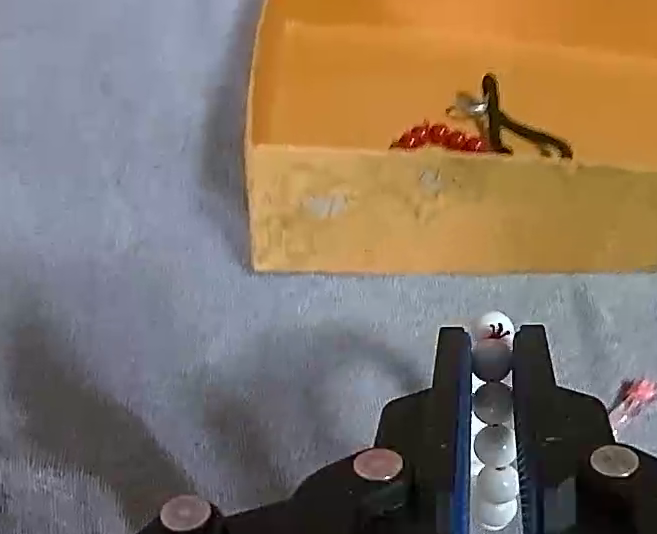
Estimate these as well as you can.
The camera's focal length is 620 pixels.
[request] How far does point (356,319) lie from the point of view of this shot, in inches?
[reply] Depth: 9.2 inches.
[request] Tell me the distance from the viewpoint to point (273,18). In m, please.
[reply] About 0.290 meters from the camera.
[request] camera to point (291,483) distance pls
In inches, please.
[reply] It's about 7.6 inches away.
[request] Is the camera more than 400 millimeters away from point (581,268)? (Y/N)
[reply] N
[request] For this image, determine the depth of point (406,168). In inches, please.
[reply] It's roughly 7.8 inches from the lens.
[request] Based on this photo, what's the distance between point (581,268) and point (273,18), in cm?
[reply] Somewhere around 19.1 centimeters.
